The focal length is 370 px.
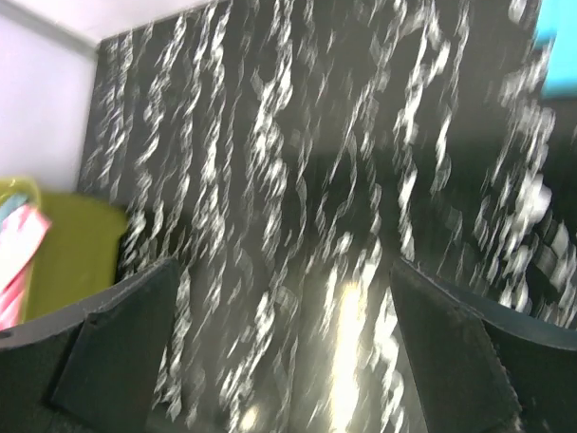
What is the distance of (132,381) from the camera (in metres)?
0.104

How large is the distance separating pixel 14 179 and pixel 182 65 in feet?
1.123

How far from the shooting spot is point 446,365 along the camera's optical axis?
3.85 inches

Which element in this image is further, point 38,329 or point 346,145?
point 346,145

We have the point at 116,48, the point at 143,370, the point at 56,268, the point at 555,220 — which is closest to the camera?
the point at 143,370

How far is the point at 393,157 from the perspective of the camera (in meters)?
0.453

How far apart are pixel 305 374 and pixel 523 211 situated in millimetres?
317

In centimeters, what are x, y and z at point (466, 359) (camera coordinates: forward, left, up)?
(8.7, -4.2, -3.4)

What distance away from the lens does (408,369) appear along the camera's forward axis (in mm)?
411

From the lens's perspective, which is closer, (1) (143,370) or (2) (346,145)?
(1) (143,370)

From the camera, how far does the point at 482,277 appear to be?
386mm

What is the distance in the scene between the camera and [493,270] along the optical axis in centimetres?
38.1

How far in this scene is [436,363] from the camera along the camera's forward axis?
10.5 cm

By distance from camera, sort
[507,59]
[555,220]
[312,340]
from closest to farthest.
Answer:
[555,220] < [507,59] < [312,340]

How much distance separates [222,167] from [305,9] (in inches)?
10.57

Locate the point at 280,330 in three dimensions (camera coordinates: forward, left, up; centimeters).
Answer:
(50.1, 1.1, -15.4)

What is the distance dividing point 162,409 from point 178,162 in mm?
409

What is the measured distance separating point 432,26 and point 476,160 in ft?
0.588

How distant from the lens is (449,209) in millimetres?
412

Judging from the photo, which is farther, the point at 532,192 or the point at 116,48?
the point at 116,48

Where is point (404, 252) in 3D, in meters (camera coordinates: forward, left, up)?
(0.431, -0.135, -0.041)

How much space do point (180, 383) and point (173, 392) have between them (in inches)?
0.91

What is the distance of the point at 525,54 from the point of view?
39.4 cm
